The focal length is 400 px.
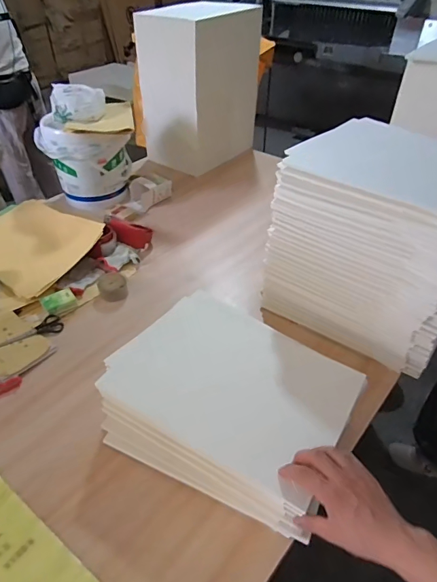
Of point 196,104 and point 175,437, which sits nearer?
point 175,437

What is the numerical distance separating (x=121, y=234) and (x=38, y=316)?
1.060ft

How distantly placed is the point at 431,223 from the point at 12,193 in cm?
227.8

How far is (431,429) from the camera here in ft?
4.371

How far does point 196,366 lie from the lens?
2.418ft

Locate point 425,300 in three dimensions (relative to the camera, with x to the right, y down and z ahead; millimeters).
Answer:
(349, 17, 693)

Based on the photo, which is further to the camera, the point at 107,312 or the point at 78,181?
the point at 78,181

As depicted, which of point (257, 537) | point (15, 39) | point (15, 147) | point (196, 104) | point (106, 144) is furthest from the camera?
point (15, 147)

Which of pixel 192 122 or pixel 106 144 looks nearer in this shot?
pixel 106 144

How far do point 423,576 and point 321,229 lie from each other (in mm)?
531

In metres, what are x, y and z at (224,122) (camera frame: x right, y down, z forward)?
(0.019, -0.592, 1.447)

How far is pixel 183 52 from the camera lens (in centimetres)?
124.1

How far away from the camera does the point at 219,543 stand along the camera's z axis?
0.596 m

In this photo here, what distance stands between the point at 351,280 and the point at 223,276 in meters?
0.354

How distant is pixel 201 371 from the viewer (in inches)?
28.86

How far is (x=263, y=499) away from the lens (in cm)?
60.5

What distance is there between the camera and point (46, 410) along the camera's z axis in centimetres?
76.5

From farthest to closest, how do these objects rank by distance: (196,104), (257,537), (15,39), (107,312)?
(15,39) → (196,104) → (107,312) → (257,537)

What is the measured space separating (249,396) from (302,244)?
1.029ft

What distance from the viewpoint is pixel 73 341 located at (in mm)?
883

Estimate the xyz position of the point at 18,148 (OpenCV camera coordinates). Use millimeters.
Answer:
(-1057, -750, 2109)

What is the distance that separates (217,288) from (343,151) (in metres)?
0.419

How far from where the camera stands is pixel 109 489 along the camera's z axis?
64.4cm
